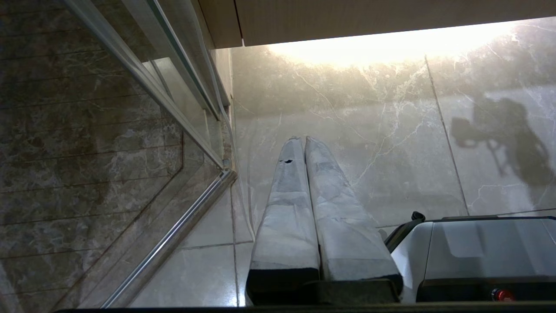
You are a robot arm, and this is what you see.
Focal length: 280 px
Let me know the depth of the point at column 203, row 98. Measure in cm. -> 55.3 centimetres.
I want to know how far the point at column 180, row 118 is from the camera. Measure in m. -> 0.378 metres.
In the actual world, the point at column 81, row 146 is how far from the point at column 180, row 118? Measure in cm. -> 45.2 centimetres.
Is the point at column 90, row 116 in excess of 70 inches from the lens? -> No.
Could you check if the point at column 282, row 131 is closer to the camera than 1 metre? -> Yes.
